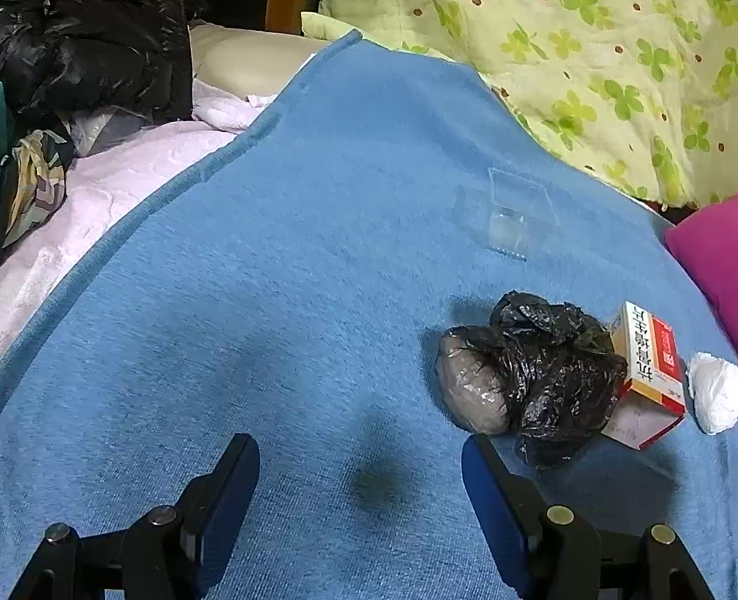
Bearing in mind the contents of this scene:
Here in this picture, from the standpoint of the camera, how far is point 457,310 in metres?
0.242

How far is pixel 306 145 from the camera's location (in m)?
0.370

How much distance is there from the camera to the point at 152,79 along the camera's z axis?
0.350 meters

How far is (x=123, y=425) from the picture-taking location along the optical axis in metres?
0.150

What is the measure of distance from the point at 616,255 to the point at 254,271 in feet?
1.177

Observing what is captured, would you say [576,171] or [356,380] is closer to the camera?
[356,380]

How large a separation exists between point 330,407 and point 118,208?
0.247 metres

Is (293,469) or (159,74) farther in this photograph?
(159,74)

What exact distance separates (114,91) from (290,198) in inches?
10.80

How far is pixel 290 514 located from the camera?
0.141 metres

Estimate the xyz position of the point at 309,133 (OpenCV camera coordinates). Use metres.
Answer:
(-0.063, -0.184, 0.387)

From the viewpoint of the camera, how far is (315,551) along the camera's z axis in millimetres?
132

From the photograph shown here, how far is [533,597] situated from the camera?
0.055 metres

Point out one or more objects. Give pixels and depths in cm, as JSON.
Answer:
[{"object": "black bag", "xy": [557, 377], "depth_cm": 17.2}]

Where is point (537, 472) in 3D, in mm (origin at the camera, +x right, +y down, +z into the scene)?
(92, 90, 174)

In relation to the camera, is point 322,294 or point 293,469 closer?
point 293,469

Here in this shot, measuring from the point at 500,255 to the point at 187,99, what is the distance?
1.422ft

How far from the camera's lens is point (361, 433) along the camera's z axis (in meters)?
0.174
